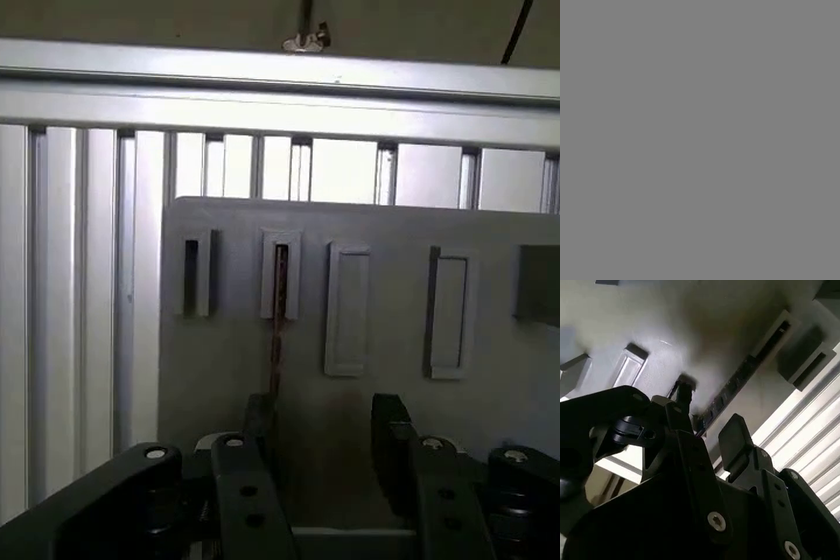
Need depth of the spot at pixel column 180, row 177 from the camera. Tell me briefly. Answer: Close to 20.9cm.
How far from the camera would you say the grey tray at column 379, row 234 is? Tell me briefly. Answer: Close to 20.3cm.
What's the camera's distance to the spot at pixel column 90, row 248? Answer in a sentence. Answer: It's 21.1cm away.
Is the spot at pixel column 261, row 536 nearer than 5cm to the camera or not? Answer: No.
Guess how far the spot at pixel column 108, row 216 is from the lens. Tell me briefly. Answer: 21.0cm, roughly.
